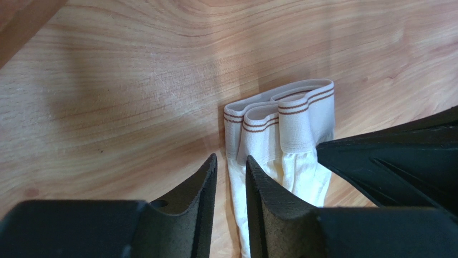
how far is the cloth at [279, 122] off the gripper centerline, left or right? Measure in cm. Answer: 3.0 centimeters right
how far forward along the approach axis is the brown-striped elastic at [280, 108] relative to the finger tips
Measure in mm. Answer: 21 millimeters
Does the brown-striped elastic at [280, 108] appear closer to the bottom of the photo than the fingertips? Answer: no
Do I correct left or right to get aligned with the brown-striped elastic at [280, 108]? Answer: right
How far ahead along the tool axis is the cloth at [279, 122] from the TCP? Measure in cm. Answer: 1.8 centimeters
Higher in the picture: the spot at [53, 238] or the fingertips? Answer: the fingertips
